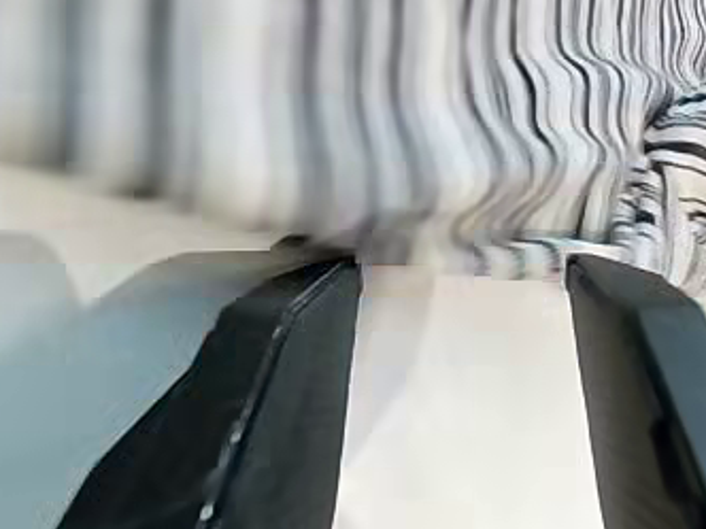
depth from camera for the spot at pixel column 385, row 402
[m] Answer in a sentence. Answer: The depth is 0.115 meters.
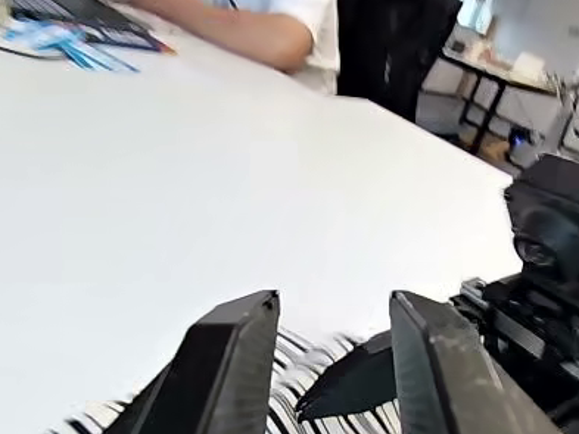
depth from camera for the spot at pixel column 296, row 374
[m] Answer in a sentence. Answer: The depth is 0.241 meters.
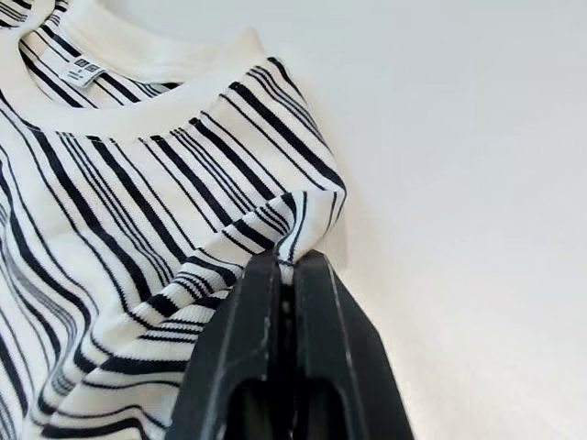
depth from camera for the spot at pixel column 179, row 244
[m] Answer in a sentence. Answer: The depth is 0.105 meters.
